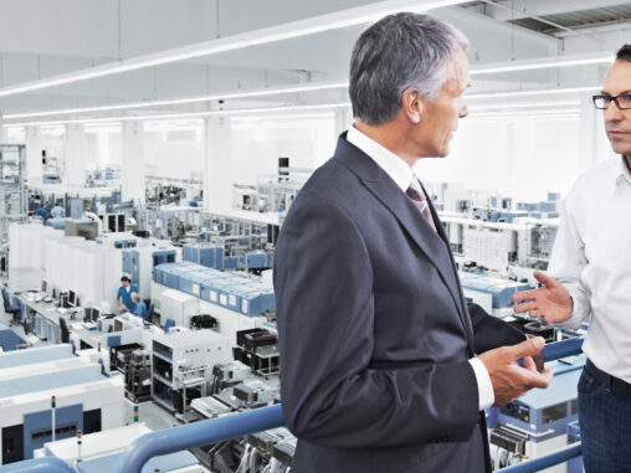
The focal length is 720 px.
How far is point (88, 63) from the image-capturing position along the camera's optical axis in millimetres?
12729

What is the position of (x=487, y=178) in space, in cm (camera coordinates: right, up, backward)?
(589, 204, -2476)

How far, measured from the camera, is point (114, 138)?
3914 cm

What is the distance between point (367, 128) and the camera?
1089 mm

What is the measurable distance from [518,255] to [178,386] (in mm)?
9744

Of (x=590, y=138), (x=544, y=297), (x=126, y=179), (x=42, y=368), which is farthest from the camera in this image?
(x=126, y=179)

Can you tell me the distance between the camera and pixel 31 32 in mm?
6915

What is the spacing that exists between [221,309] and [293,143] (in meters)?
14.2

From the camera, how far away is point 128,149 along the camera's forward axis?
23.7 meters

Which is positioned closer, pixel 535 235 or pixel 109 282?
pixel 109 282

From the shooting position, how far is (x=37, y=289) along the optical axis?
42.2ft

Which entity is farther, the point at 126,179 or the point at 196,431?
the point at 126,179

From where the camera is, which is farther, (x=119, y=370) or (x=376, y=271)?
(x=119, y=370)

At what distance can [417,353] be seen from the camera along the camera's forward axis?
40.0 inches

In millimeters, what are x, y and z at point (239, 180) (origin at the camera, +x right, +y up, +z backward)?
(-2681, 1984, -25067)

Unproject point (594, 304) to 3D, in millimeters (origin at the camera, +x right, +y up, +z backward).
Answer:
(636, -152, -1679)

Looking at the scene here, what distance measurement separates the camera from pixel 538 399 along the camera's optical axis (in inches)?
230

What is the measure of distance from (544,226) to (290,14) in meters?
9.30

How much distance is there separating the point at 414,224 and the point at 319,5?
8.64 meters

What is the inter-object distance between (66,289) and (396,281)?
1172 cm

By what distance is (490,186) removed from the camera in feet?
81.0

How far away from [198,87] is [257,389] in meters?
9.36

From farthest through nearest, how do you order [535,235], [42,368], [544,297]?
[535,235]
[42,368]
[544,297]
